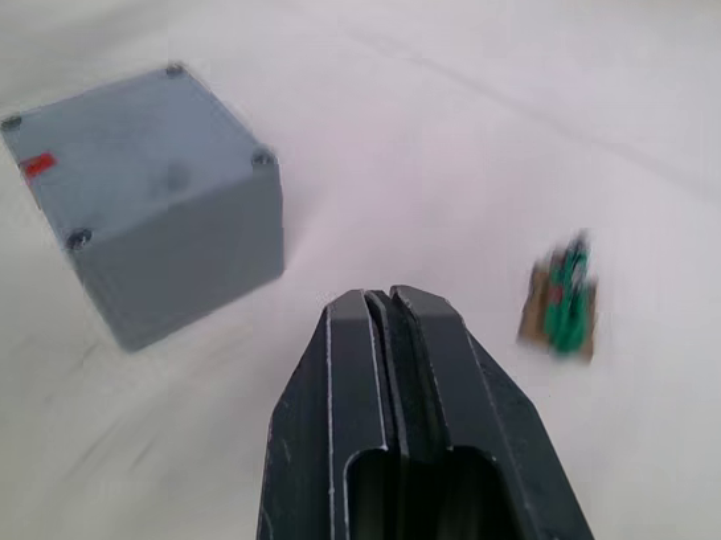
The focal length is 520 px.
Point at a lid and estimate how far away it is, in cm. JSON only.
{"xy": [132, 139], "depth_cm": 17.2}
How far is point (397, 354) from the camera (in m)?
0.073
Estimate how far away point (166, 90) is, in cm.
19.0
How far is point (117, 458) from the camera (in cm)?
15.9
